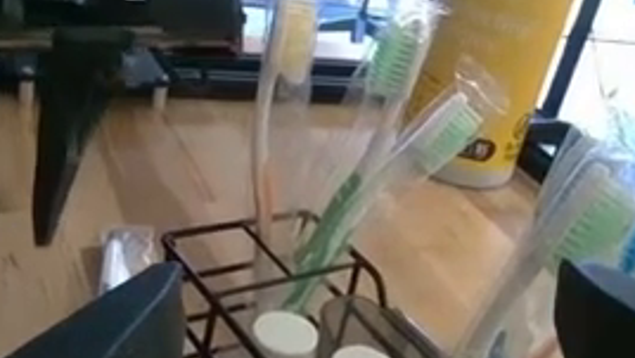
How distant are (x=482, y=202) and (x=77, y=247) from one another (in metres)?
0.323

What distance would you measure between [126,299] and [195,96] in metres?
0.597

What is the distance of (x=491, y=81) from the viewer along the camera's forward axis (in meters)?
0.599

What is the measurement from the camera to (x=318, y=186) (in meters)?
0.313

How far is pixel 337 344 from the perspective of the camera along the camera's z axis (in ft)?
0.911

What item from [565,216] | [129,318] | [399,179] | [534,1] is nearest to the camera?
[129,318]

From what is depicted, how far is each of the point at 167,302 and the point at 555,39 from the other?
562 millimetres

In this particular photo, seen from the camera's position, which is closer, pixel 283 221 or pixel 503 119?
pixel 283 221

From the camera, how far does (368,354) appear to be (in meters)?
0.253

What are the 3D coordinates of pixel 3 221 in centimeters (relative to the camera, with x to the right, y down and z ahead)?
(-18.5, 2.5, 44.8)

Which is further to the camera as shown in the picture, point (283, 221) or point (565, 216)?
point (283, 221)

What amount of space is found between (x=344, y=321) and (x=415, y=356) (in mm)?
30

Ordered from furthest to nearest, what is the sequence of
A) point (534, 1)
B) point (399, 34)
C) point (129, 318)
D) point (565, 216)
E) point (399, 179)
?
point (534, 1), point (399, 179), point (399, 34), point (565, 216), point (129, 318)

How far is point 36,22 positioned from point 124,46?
0.033 metres

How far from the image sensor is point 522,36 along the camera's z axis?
1.916ft

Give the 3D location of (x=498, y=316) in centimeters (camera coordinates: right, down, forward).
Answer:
(4.8, 3.7, 20.6)

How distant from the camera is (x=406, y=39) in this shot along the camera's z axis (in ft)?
0.893

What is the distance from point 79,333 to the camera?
80 millimetres

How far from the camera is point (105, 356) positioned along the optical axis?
0.075 meters

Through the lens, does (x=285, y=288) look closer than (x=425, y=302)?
Yes

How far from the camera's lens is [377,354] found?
0.254 m

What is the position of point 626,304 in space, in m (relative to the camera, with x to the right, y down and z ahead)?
(0.035, 0.014, 0.088)

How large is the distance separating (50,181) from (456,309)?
27.6 centimetres
